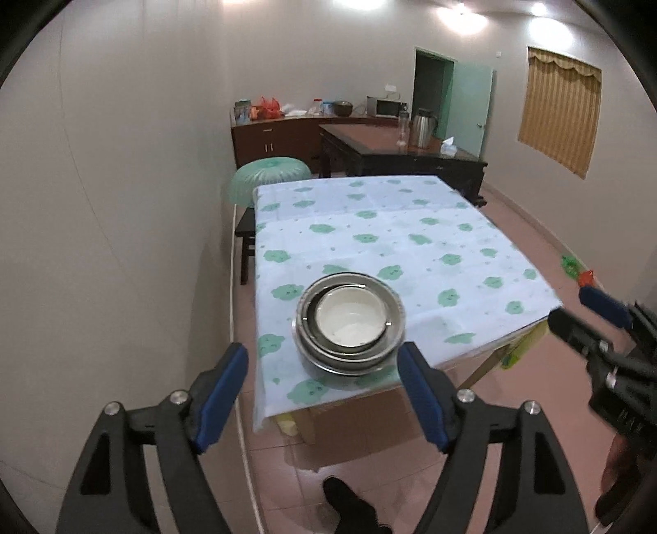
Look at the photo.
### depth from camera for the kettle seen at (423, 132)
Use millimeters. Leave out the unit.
1278

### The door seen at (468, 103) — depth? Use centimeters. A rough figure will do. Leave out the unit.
267

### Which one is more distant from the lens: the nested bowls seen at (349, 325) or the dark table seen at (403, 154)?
dark table

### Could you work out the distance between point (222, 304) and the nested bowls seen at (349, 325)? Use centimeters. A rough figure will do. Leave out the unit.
97

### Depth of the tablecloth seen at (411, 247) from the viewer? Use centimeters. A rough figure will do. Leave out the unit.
63

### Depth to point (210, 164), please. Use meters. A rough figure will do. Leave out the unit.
1.26

